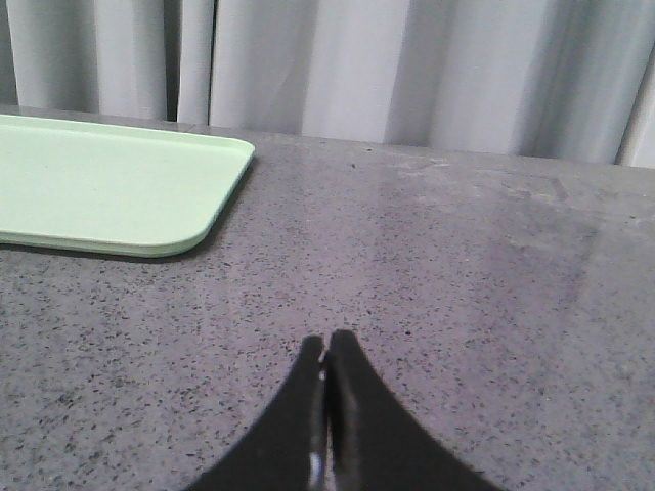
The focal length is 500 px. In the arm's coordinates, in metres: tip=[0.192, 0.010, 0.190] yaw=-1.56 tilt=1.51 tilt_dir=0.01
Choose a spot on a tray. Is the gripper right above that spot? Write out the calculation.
Tray: at (87, 186)
Where the gripper would land: below the image
Error right in the image ≈ -0.197 m
Error up in the image ≈ 0.296 m
Image right, in the arm's axes = (cos(yaw), sin(yaw)) = (cos(-1.56), sin(-1.56)) = (0.011, -1.000)
Image up, in the arm's axes = (-sin(yaw), cos(yaw)) = (1.000, 0.011)
Move = error right * image right + error up * image up = -0.197 * (0.011, -1.000) + 0.296 * (1.000, 0.011) = (0.294, 0.200) m
Target = tip + move = (0.192, 0.010) + (0.294, 0.200) = (0.486, 0.210) m
Length of the move = sqrt(0.294^2 + 0.200^2) = 0.356 m
Lined up (within 0.02 m)? 0.356 >= 0.02, so no
